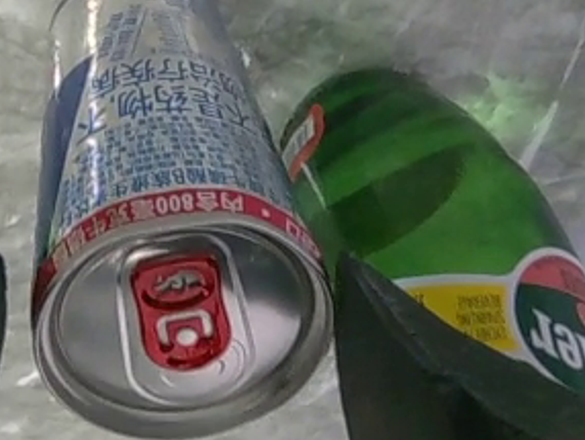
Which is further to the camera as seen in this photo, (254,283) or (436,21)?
(436,21)

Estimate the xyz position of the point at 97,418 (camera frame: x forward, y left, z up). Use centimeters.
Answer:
(14.1, 3.5, -3.5)

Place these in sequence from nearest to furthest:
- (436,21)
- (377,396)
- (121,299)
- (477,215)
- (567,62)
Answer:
1. (377,396)
2. (121,299)
3. (477,215)
4. (436,21)
5. (567,62)

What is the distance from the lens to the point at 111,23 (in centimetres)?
18.7

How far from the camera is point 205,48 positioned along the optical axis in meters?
0.181

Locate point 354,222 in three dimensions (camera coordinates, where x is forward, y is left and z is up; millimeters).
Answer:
(213, -16, 0)

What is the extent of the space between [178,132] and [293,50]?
0.120 m

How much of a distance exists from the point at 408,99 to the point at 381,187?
4.1 centimetres

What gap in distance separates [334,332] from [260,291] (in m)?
0.016

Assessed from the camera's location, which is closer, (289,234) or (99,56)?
(289,234)

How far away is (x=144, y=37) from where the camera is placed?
0.180 meters

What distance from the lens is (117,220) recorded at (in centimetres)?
12.9

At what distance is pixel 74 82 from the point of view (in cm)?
17.2

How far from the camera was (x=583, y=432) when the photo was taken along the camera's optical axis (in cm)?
7.2

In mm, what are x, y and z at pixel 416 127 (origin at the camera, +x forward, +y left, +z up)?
(231, -34, 26)

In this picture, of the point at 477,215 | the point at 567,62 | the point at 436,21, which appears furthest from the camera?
the point at 567,62

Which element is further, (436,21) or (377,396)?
(436,21)

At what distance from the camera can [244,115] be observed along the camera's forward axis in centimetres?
16.3

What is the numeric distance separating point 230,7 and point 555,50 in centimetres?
11.4

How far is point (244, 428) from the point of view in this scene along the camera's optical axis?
36.1 cm

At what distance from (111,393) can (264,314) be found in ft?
0.099

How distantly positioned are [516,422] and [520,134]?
238mm

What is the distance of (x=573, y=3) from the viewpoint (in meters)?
0.273
